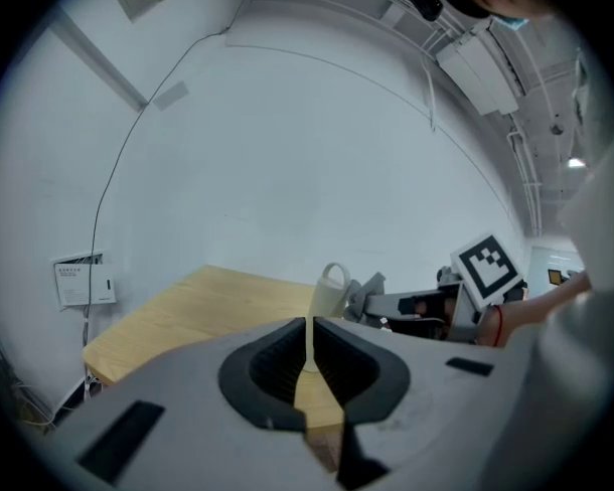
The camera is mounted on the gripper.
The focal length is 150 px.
the cup at <328, 289>-the spot at pixel <216, 165> closer to camera - The cup at <328, 289>.
the spot at pixel <349, 239> distance from the cup at <328, 289> - 57.2 cm.
est. distance the spot at pixel <319, 137> to the spot at pixel <271, 271> - 71.0 cm.
